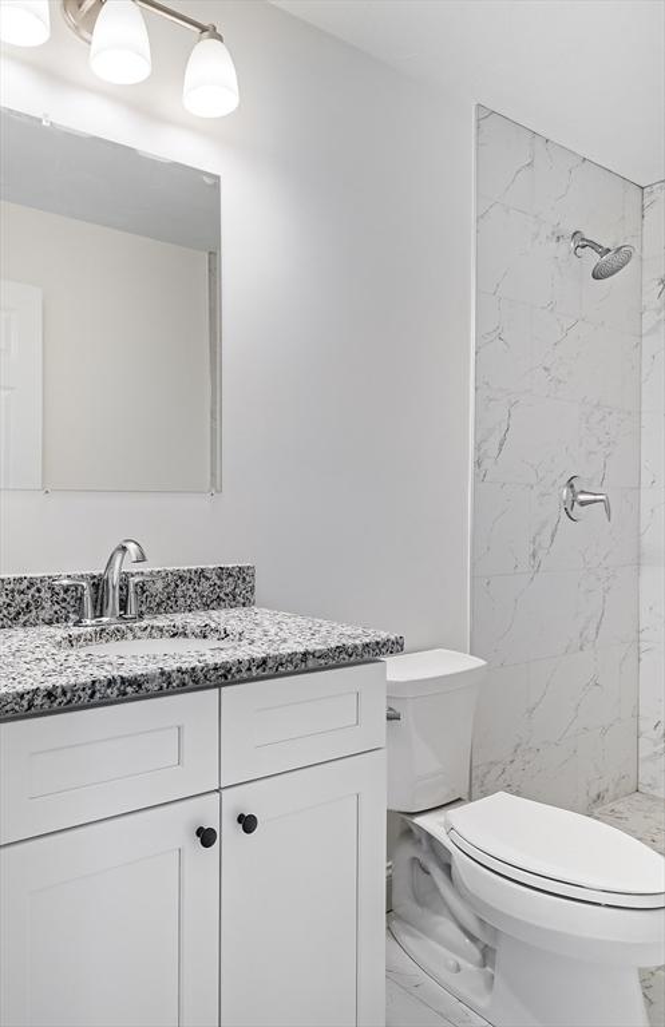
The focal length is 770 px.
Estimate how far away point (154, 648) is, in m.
1.508
